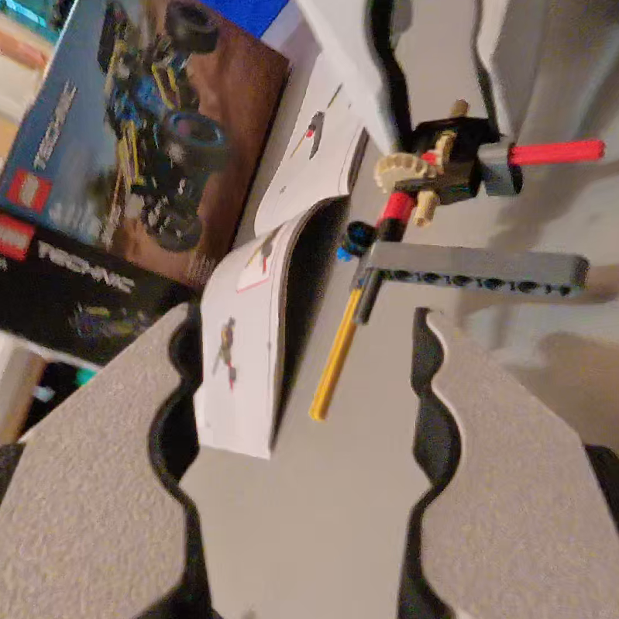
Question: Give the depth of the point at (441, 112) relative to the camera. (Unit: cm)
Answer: 25.6 cm

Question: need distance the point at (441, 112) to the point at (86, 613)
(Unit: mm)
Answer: 233 mm

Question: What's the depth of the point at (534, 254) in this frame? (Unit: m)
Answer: 0.148 m

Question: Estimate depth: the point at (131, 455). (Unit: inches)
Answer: 3.5 in

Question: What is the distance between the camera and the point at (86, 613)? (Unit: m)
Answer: 0.065 m

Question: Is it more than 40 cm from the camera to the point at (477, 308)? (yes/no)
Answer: no

